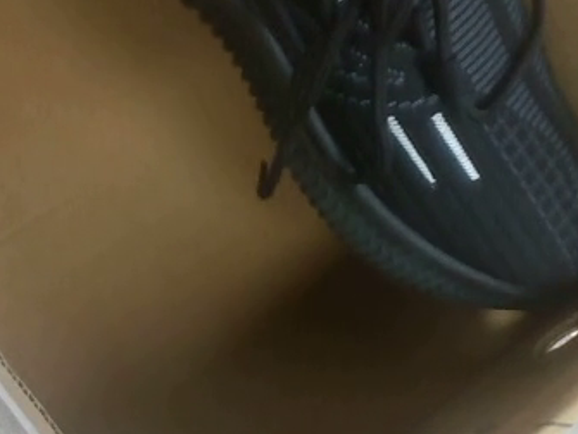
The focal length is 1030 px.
The segment joining the surface at (x=420, y=384) and the surface at (x=119, y=117) has a length of 15.5 cm.
The camera sees the surface at (x=235, y=283) at a depth of 39.4 cm.
Taking depth into account, the surface at (x=275, y=30) and the surface at (x=463, y=18) are 5.1 cm apart.
Given the surface at (x=420, y=384) and the surface at (x=275, y=30), the farther one from the lens is the surface at (x=420, y=384).
Between the surface at (x=463, y=18) and the surface at (x=52, y=135), the greater distance from the camera belongs to the surface at (x=52, y=135).
distance from the surface at (x=389, y=281) to the surface at (x=52, y=135) is roughly 14.1 cm
